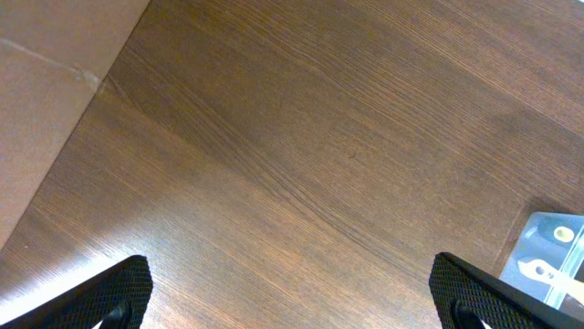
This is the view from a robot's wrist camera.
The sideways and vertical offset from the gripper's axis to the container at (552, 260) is 329 millimeters to the right and 201 millimeters down.
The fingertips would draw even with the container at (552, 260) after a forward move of 211 millimeters.
